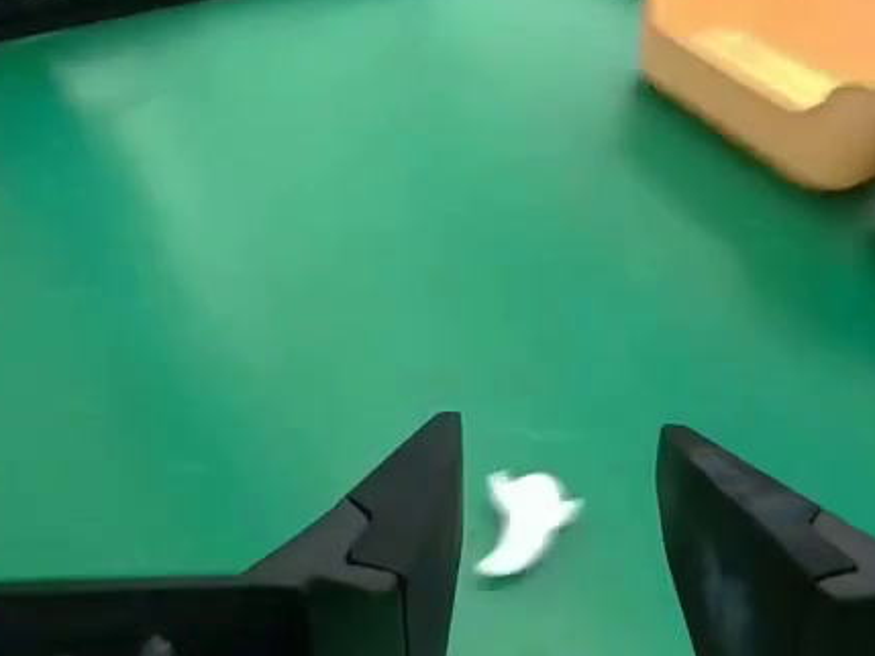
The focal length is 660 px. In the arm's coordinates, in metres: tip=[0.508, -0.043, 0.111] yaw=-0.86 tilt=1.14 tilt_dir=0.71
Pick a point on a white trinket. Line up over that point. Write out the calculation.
White trinket: at (527, 526)
Spot straight below the gripper: (547, 644)
Error right in the picture ≈ -0.004 m
Error up in the picture ≈ 0.032 m
Picture right, in the arm's axes = (cos(yaw), sin(yaw)) = (cos(-0.86), sin(-0.86)) = (0.652, -0.758)
Picture up, in the arm's axes = (-sin(yaw), cos(yaw)) = (0.758, 0.652)
Move = error right × picture right + error up × picture up = -0.004 × (0.652, -0.758) + 0.032 × (0.758, 0.652) = (0.022, 0.024) m
Goal = tip + move = (0.508, -0.043) + (0.022, 0.024) = (0.530, -0.019) m
Distance to move = √(0.022² + 0.024²) = 0.033 m
Lined up before moving (within 0.02 m)? 0.033 ≥ 0.02, so no
